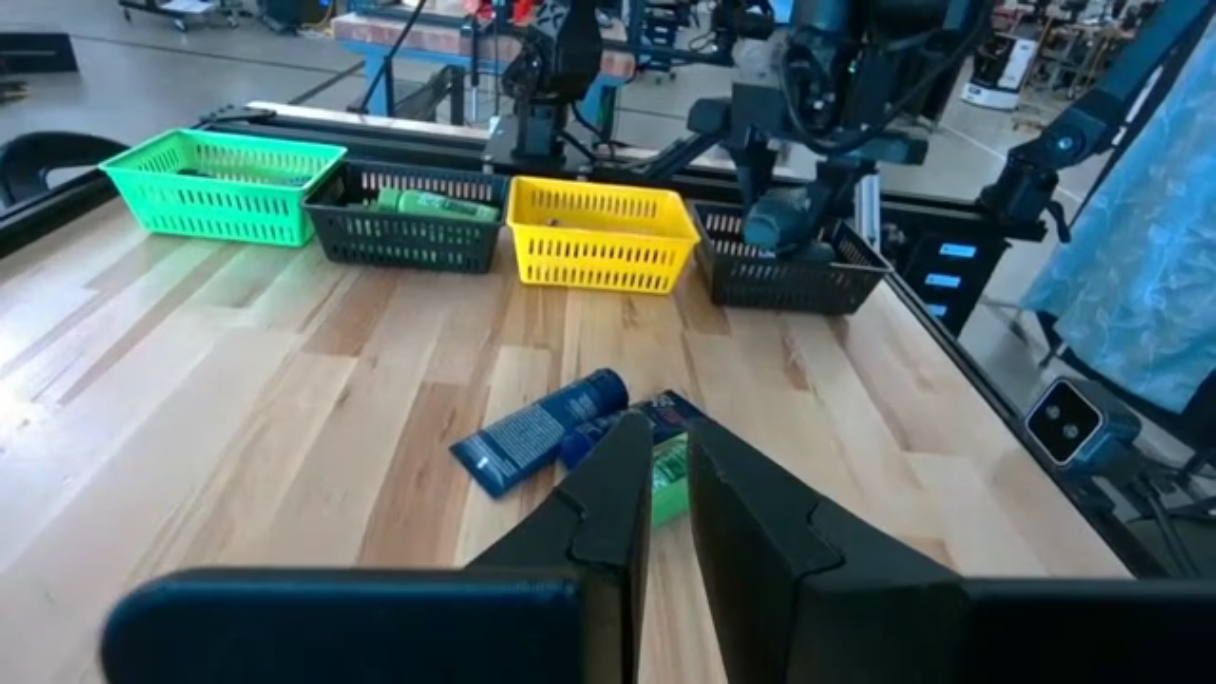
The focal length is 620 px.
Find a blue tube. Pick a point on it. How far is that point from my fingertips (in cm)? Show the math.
Where the fingertips would meet: pixel (669, 455), depth: about 11.0 cm
Blue tube: pixel (508, 449), depth: about 33.7 cm
Ahead = object depth - fingertip depth = 33.7 - 11.0 = 22.7 cm
Right of the fingertips: about -6.7 cm
Down from the fingertips: about 3.7 cm
Total distance = sqrt(ahead^2 + right^2 + down^2) = sqrt(22.7^2 + (-6.7)^2 + 3.7^2) = 24.0 cm
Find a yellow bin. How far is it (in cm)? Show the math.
Position in the image: (605, 236)
Opposite edges: (511, 228), (694, 246)
Apparent span = sqrt((694 - 511)^2 + (246 - 228)^2) = 184 px
True span: about 14.4 cm
Depth = focal length * true span / apparent span = 620 * 14.4 / 184 = 48.5 cm
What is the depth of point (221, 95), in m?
3.571
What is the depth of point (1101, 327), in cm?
206.7
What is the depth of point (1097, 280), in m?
2.133
